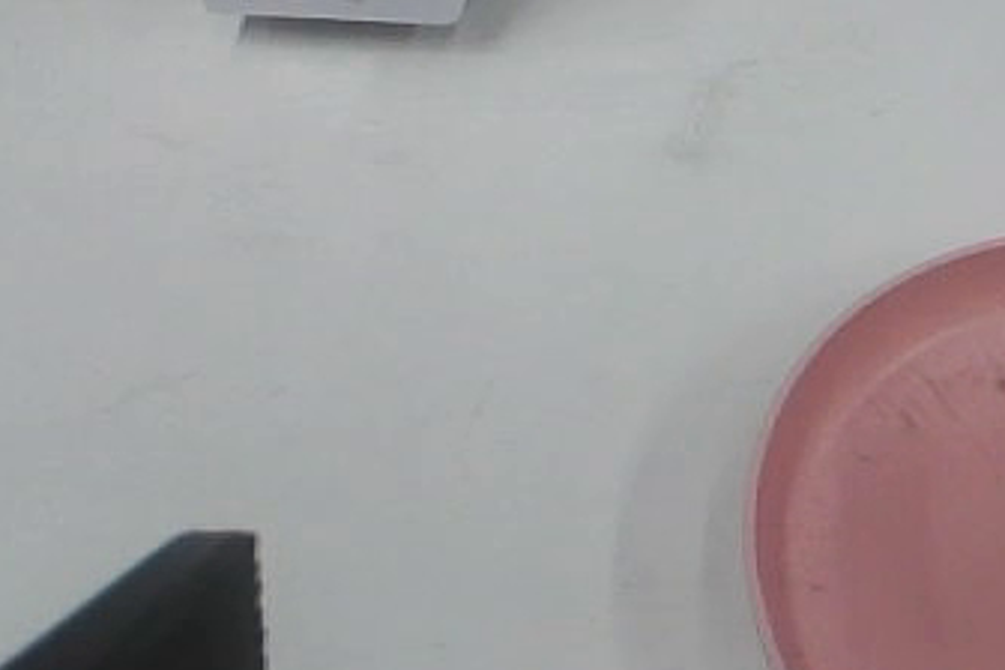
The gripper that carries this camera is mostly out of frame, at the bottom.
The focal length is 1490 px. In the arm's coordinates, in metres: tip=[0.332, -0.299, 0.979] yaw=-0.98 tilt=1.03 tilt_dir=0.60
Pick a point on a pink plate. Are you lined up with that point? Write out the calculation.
Pink plate: at (925, 489)
Going straight down, the gripper lands: below the image
Gap right in the image: about 0.070 m
Gap up in the image: about 0.152 m
Image right, in the arm's axes = (cos(yaw), sin(yaw)) = (cos(-0.98), sin(-0.98)) = (0.557, -0.830)
Image up, in the arm's axes = (-sin(yaw), cos(yaw)) = (0.830, 0.557)
Move = gap right * image right + gap up * image up = 0.070 * (0.557, -0.830) + 0.152 * (0.830, 0.557) = (0.165, 0.027) m
Target = tip + move = (0.332, -0.299) + (0.165, 0.027) = (0.497, -0.272) m
Distance to move = sqrt(0.165^2 + 0.027^2) = 0.167 m
Lined up (within 0.02 m)? 0.167 >= 0.02, so no
